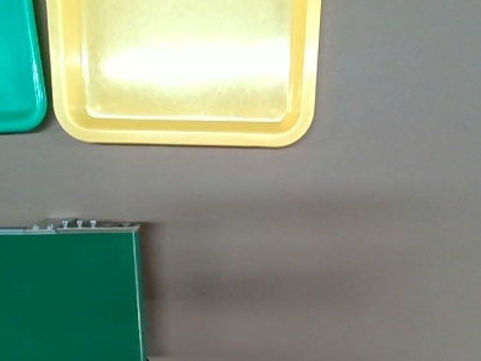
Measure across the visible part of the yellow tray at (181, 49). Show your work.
Physical span ~ 26.3 cm
Edge pixels: (51, 50), (316, 50)
Apparent span = 316 - 51 = 265 px
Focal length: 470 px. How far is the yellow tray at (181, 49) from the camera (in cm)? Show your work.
Distance = focal length * physical span / apparent span = 470 * 26.3 / 265 = 46.6 cm
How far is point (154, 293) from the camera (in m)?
0.56
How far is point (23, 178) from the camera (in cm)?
52.9
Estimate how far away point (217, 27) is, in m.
0.48
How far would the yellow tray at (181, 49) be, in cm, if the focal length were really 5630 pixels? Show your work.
Distance = focal length * physical span / apparent span = 5630 * 26.3 / 265 = 558.8 cm
